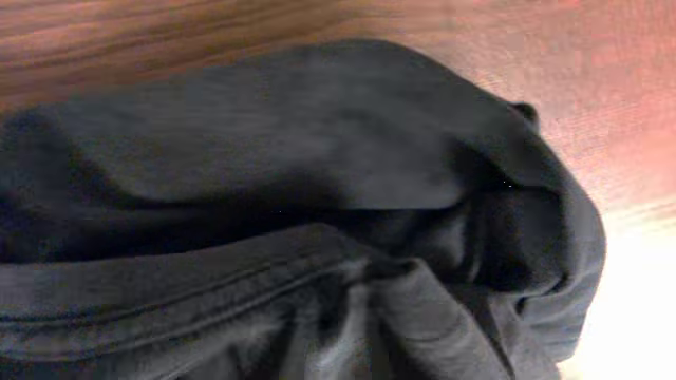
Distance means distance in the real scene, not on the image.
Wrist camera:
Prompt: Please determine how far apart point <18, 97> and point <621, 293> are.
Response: 0.402 m

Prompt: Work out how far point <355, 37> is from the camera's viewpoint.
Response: 0.152 m

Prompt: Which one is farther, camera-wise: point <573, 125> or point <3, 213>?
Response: point <573, 125>

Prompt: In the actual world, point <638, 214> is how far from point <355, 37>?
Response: 0.253 m

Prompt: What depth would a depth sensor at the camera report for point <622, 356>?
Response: 0.313 m

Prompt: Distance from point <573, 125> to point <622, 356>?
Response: 0.251 m

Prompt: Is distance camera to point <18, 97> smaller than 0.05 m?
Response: no

